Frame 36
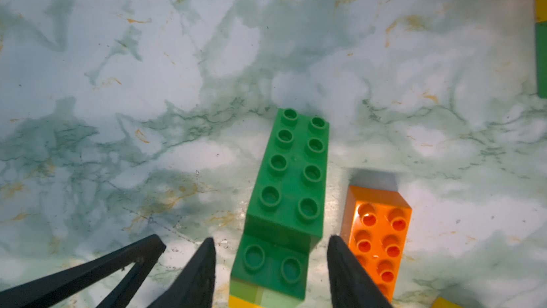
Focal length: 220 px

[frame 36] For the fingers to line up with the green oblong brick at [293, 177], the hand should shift 0.01 m right.
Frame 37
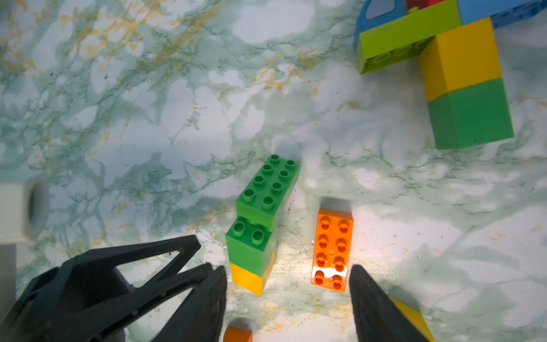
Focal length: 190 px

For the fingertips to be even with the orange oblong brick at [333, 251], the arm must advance 0.06 m.
